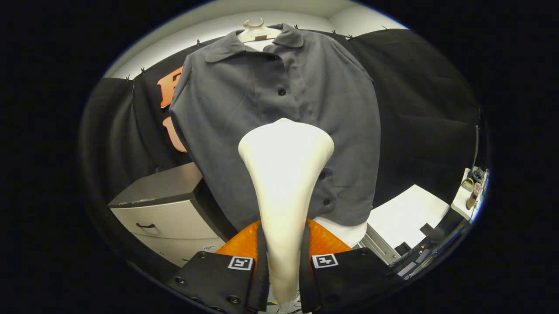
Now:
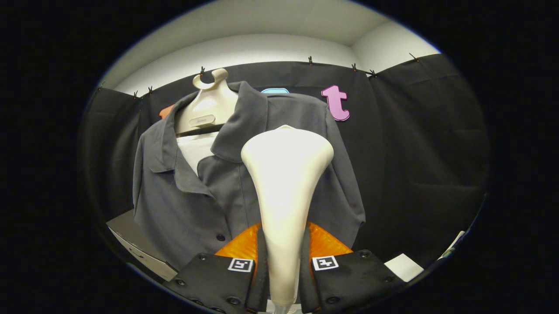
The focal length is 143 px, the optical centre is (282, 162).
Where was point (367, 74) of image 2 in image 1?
[346, 37]
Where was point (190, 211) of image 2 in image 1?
[256, 80]
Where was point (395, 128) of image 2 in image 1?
[378, 77]
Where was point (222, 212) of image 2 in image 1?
[286, 76]
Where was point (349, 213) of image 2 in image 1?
[365, 78]
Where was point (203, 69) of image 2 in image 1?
[199, 42]
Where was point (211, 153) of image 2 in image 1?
[273, 47]
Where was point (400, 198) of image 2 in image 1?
[394, 134]
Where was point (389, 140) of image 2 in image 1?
[373, 86]
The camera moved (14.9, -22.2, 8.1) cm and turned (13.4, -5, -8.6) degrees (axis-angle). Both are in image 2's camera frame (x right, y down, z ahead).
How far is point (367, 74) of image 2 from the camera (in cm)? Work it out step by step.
In image 1: (346, 37)
Lens distortion: too large to triangulate
Depth ≈ 90.8 cm
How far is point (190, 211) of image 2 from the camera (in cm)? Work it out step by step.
In image 1: (256, 80)
Lens distortion: too large to triangulate
Depth ≈ 18.9 cm
